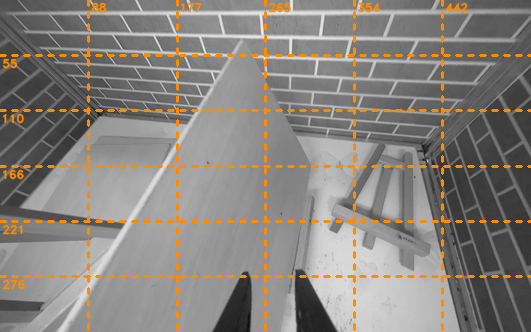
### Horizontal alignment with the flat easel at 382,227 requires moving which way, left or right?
right

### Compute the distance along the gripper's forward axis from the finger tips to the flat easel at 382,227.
24.9 centimeters

